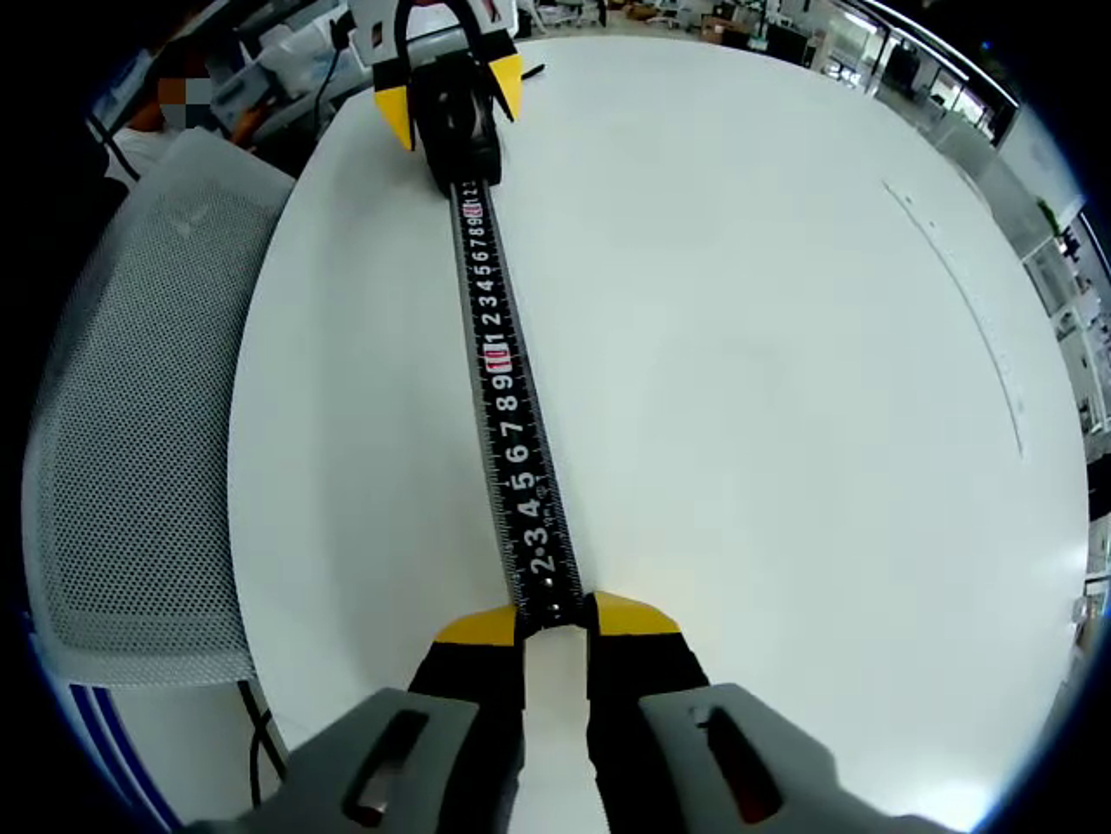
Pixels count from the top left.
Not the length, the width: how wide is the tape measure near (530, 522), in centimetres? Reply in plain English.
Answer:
The physical width of the tape measure near (530, 522) comes out to 2.3 centimetres.
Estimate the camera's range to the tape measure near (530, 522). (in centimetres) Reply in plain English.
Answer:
The estimated depth of the tape measure near (530, 522) from the camera is 12.0 centimetres.
